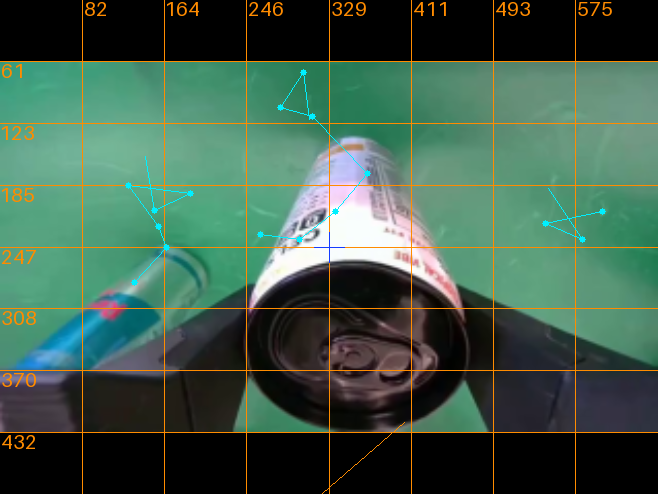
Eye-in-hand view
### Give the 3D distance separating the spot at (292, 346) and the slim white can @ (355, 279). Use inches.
1.0

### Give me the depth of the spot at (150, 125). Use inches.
9.1

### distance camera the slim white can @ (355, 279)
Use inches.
3.0

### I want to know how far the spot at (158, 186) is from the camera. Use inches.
9.9

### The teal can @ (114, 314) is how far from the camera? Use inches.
7.7

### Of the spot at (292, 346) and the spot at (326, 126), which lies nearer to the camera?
spot at (292, 346)

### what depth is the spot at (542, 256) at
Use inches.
9.2

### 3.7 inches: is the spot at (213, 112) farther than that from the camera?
yes

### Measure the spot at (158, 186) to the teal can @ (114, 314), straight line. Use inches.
4.0

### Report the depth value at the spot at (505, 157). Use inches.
8.2

